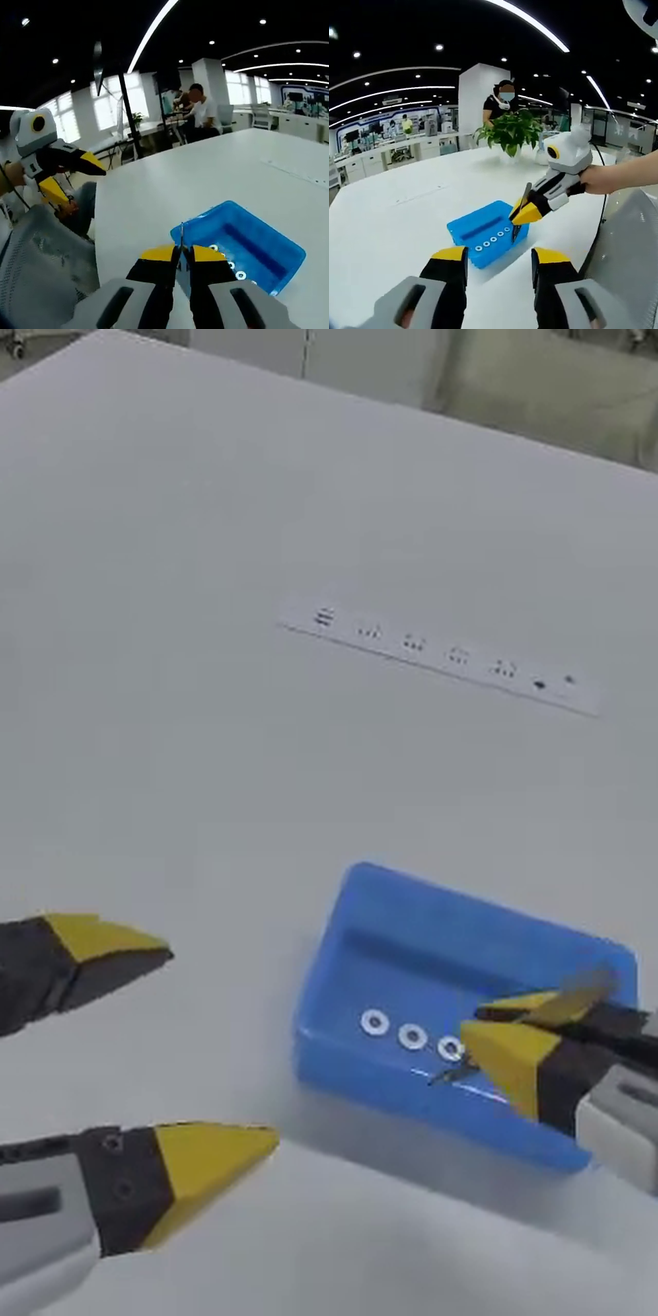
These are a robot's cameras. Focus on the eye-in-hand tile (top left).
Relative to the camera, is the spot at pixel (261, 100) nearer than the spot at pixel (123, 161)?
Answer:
No.
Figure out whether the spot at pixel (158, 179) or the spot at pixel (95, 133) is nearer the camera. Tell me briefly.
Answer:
The spot at pixel (158, 179).
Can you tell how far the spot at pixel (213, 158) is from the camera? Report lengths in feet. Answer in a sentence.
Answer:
The spot at pixel (213, 158) sits about 1.8 feet away.
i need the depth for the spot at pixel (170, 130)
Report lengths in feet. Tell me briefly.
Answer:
Close to 7.4 feet.
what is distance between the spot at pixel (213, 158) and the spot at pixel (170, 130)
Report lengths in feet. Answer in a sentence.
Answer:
I get 5.8 feet.
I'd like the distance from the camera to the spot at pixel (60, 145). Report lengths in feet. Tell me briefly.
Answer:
Roughly 0.6 feet.
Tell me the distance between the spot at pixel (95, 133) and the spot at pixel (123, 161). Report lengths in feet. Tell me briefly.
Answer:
Straight line: 7.5 feet.
